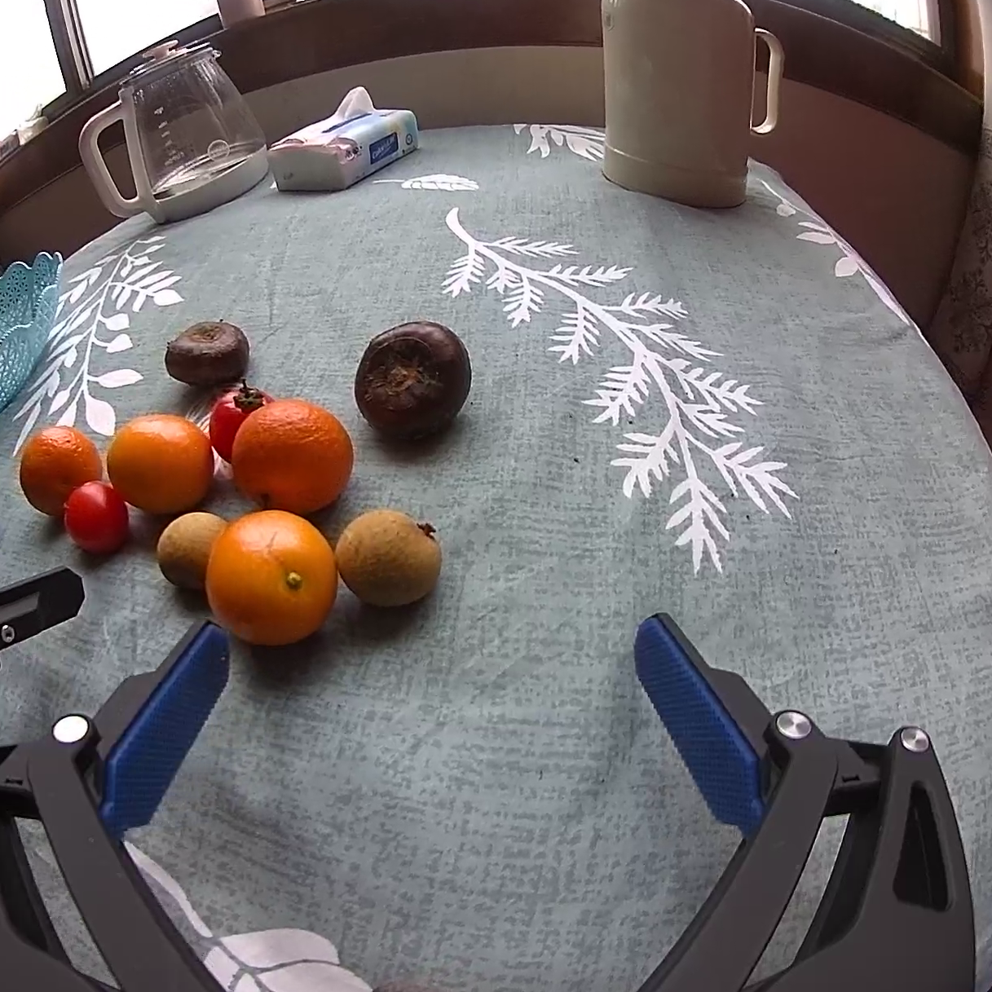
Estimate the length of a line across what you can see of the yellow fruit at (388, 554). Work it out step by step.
Actual size ≈ 2.6 cm
Edges: (388, 509), (388, 606)
Size in pixels = 606 - 509 = 97 px
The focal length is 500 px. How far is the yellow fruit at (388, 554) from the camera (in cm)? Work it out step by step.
Depth = focal length × actual size / size in pixels = 500 × 2.6 / 97 = 13.4 cm
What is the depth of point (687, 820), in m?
0.086
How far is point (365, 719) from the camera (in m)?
0.116
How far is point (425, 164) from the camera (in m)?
0.406
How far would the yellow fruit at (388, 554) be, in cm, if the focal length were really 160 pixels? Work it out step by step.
Depth = focal length × actual size / size in pixels = 160 × 2.6 / 97 = 4.3 cm
